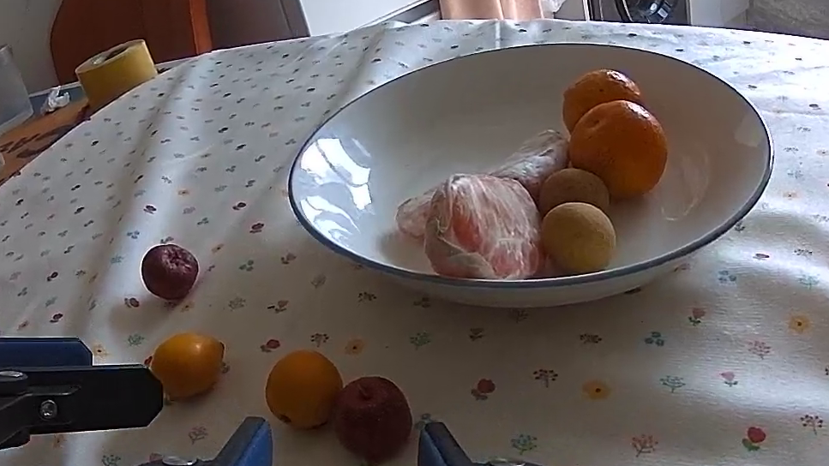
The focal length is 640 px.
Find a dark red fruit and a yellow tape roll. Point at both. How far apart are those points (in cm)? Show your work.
Dark red fruit: at (369, 409), depth ≈ 19.1 cm
Yellow tape roll: at (122, 68), depth ≈ 59.4 cm
Difference in the image plane ≈ 34.3 cm
Depth difference = 59.4 - 19.1 = 40.3 cm
Straight-line distance = √(difference in the image plane² + depth difference²) = √(34.3² + 40.3²) = 52.9 cm
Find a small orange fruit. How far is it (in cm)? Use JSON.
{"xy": [617, 141], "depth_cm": 23.8}
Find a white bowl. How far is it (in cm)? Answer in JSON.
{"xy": [436, 122], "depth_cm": 33.0}
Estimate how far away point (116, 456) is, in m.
0.223
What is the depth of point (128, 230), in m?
0.340
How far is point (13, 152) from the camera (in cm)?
61.4
